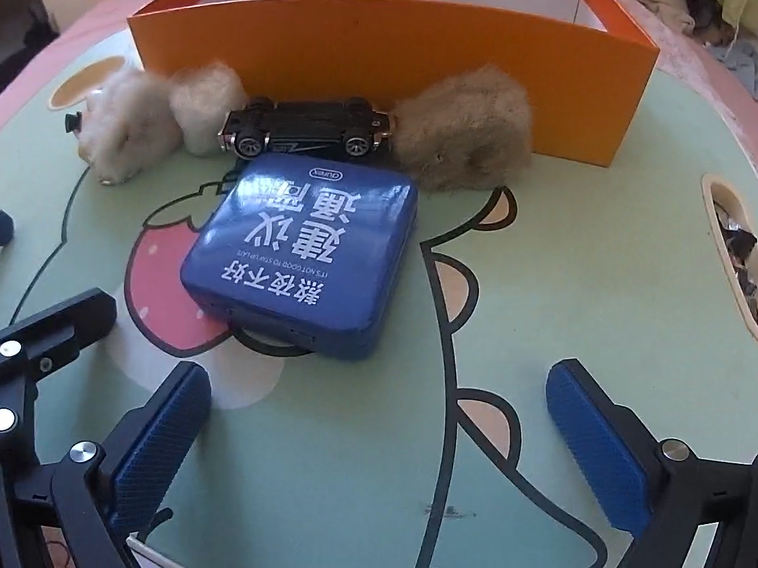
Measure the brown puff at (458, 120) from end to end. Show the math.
Physical size: about 5.0 cm
Endpoints: (445, 77), (480, 191)
Apparent size = sqrt((480 - 445)^2 + (191 - 77)^2) = 119 px
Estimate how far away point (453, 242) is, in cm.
15.1
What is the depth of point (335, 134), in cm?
15.8
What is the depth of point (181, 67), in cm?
16.9
